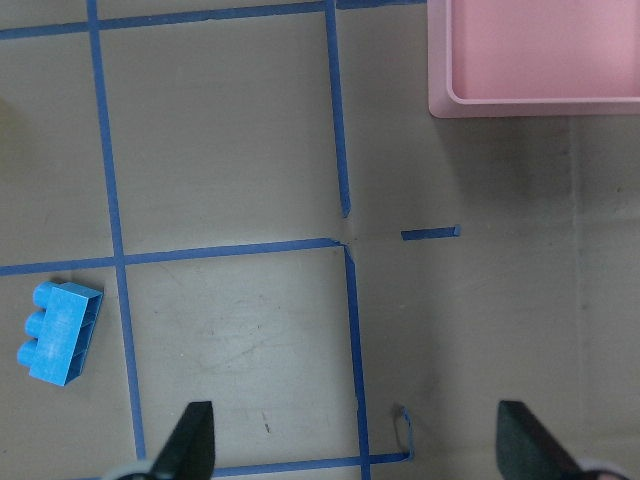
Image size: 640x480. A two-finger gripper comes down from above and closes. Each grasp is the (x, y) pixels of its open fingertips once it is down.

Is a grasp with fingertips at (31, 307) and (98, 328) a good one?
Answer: Yes

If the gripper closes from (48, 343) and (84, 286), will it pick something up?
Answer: No

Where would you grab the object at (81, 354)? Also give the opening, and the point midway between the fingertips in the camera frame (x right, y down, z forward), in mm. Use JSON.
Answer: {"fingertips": [[25, 315], [99, 338]], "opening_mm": 80, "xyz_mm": [-270, 88, 481]}

